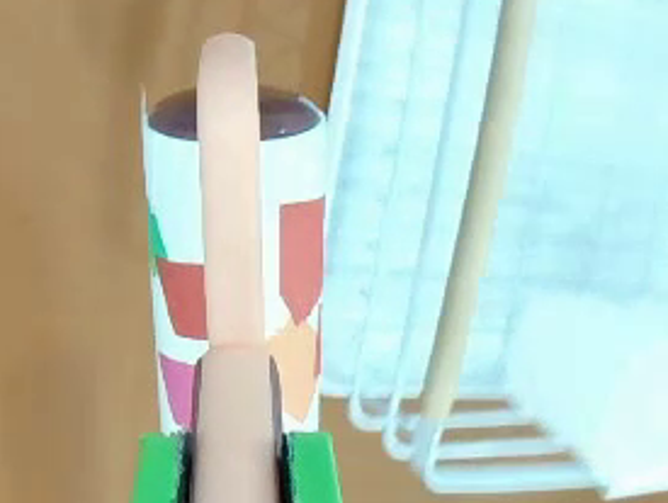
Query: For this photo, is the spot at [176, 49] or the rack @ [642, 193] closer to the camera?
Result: spot at [176, 49]
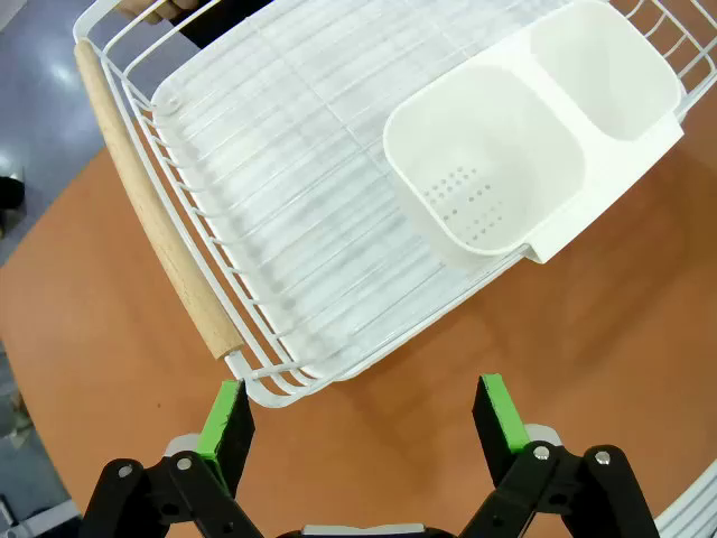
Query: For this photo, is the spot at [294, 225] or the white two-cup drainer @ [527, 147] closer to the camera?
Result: white two-cup drainer @ [527, 147]
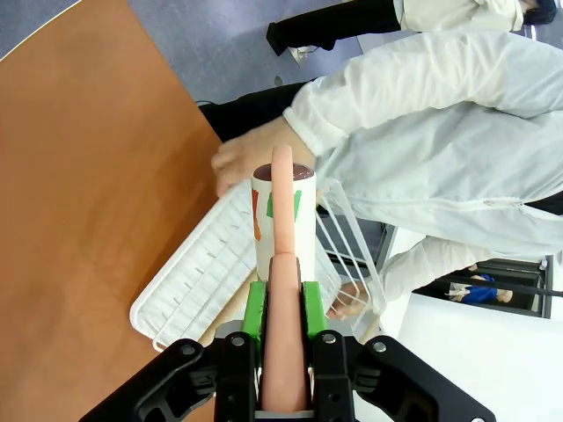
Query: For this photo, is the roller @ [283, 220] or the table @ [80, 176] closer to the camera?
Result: roller
